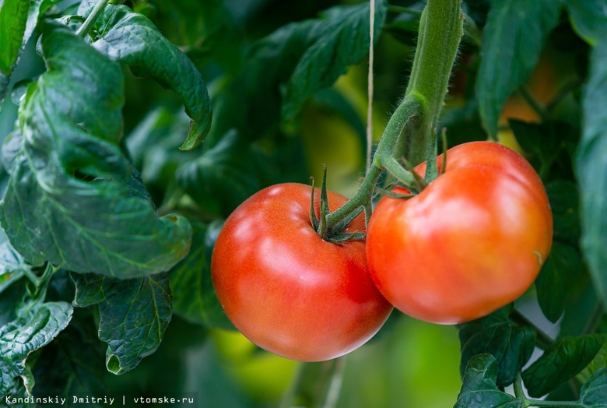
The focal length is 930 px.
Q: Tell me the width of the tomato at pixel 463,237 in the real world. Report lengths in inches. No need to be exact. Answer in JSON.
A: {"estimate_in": 3}
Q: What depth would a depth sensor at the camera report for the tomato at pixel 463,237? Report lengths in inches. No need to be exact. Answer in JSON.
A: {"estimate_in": 14}
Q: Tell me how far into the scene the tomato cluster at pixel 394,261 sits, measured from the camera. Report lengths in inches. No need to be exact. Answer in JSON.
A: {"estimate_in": 15}
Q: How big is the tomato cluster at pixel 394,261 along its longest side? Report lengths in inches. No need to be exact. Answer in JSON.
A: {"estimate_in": 6}
